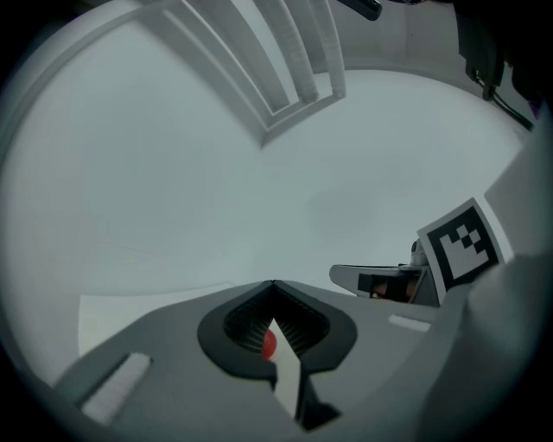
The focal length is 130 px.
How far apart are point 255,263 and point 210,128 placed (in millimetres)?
662

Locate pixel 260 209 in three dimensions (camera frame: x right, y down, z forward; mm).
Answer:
(-83, -57, 691)

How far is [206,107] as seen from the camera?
39.8 centimetres

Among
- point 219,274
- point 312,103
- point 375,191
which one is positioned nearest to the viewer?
point 375,191

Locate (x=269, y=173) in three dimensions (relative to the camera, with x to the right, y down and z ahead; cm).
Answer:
(-4.0, -26.9, 72.2)

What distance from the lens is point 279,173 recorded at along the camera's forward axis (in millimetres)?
693

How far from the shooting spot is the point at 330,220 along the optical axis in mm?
535

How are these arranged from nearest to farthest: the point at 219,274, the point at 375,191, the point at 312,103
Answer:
the point at 375,191 → the point at 219,274 → the point at 312,103

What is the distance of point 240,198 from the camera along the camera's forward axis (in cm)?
69.1

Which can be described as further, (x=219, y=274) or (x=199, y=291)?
(x=219, y=274)

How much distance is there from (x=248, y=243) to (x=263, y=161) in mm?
492

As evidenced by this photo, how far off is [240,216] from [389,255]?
2.385 ft

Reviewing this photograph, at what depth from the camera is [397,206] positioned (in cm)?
41.5

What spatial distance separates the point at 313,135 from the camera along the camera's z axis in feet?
2.17

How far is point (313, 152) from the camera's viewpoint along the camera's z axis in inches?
25.09

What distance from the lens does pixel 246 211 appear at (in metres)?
0.72

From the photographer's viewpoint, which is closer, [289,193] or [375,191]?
[375,191]

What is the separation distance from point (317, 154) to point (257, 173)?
0.37m

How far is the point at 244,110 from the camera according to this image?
1.905 ft

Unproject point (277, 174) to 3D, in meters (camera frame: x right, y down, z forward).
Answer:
(0.010, -0.249, 0.696)

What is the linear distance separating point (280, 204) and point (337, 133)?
50.6cm

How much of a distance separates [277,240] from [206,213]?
34.5cm

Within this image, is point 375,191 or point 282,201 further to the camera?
point 282,201
